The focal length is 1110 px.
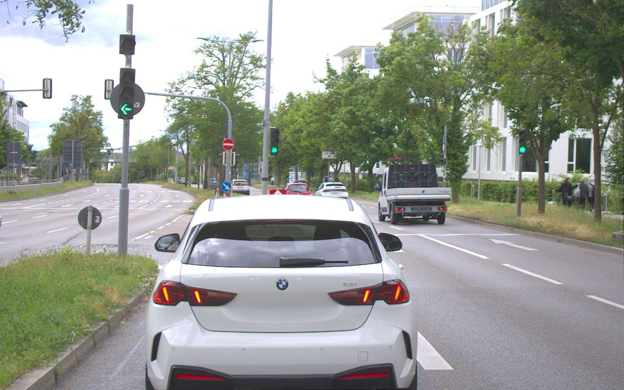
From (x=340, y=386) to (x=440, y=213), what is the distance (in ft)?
112

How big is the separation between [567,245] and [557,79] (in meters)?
9.34

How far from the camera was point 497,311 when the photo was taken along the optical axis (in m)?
14.0

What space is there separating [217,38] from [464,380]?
223 ft

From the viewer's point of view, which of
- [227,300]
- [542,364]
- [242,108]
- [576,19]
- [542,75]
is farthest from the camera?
[242,108]

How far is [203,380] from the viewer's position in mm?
6563

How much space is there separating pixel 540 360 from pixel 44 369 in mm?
4396

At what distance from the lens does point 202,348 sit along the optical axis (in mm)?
6528

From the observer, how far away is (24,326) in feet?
31.2

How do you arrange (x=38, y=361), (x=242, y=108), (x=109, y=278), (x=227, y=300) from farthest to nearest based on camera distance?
(x=242, y=108), (x=109, y=278), (x=38, y=361), (x=227, y=300)

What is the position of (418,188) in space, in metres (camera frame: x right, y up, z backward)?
(3.91, 0.10, -40.08)

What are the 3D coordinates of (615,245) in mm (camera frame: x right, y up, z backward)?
(7170, -1267, -26177)

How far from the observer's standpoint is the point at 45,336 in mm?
9482

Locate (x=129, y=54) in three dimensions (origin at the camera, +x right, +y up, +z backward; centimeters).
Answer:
(-303, 227, -1870)

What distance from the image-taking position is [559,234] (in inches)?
1227

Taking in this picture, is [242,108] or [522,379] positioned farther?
[242,108]

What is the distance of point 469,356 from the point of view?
10265 mm

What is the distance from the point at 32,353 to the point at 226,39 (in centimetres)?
6210

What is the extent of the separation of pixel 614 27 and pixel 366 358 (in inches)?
901

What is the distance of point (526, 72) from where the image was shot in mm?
34952

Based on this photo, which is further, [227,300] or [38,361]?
[38,361]

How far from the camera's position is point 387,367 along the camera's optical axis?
659 cm

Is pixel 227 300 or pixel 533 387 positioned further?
pixel 533 387
